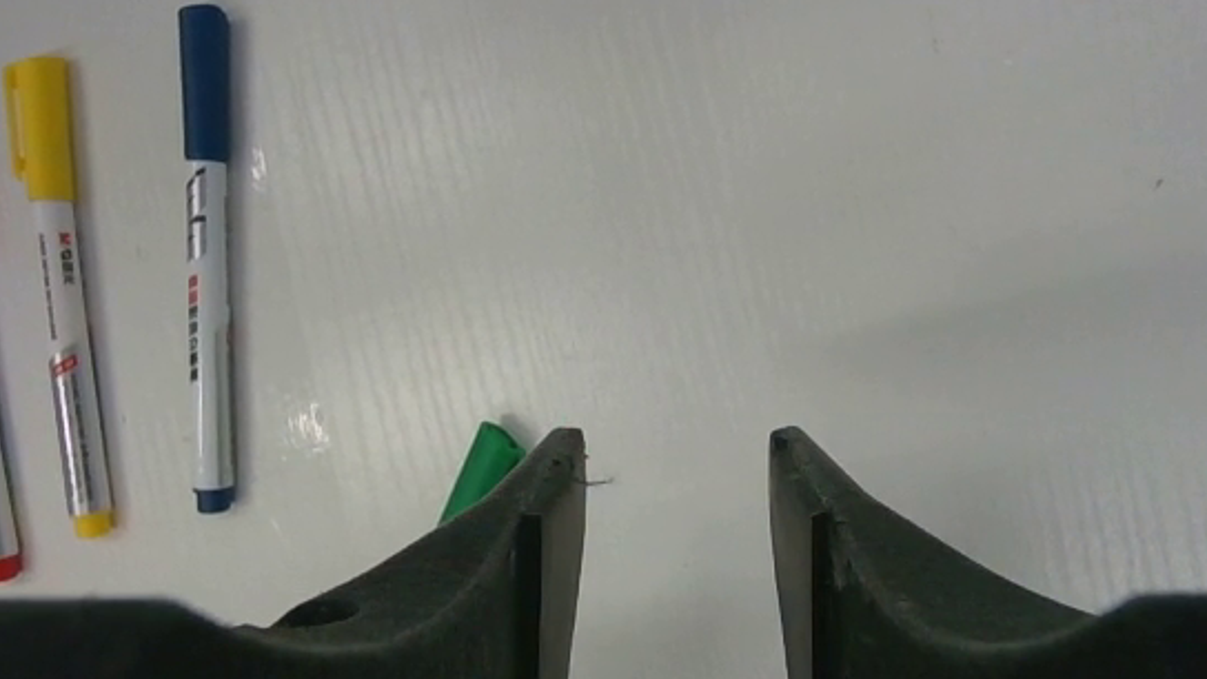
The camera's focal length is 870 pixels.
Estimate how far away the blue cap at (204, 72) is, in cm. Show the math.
Real size ≈ 4.1 cm
Edge pixels: (204, 5), (204, 158)
Size in the image = 158 − 5 = 153 px
Depth = focal length × real size ÷ size in the image = 870 × 4.1 ÷ 153 = 23.3 cm
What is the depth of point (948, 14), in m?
0.205
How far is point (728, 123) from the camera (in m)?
0.217
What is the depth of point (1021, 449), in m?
0.210
